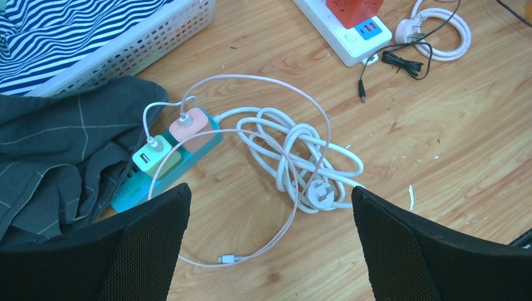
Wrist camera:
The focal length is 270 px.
Hey, the gripper's getting a bit close to the blue USB socket block at (130, 197) — which way should it scoot sideways to line up? left
In this photo, is the gripper on the left or the right side of the long white power strip at (355, 42)? left
Answer up or down. In the frame, which way is the long white power strip at (355, 42) from the blue USB socket block at (130, 197)? up
